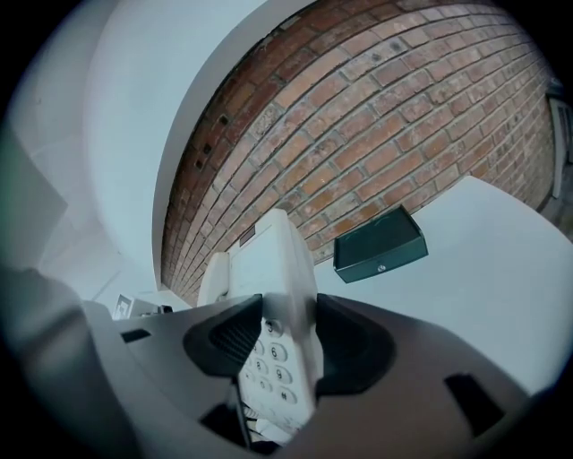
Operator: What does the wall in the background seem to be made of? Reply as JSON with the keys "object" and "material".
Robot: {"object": "wall", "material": "brick"}
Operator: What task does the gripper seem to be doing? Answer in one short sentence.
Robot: It seems to be picking up or putting down a phone handset.
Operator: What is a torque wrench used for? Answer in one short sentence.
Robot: It tightens bolts or nuts to a set amount of turning force.
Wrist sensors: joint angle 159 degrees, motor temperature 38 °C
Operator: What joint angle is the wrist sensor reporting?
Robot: 159 degrees
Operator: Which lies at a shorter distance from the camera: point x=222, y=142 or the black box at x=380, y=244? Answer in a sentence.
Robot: When point x=222, y=142 and the black box at x=380, y=244 are compared by distance to the camera, the closer is the black box at x=380, y=244.
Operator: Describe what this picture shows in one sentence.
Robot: A gripper with black fingertips is at a white cordless-style phone with round buttons, with a dark green box on a white surface and a brick wall behind.
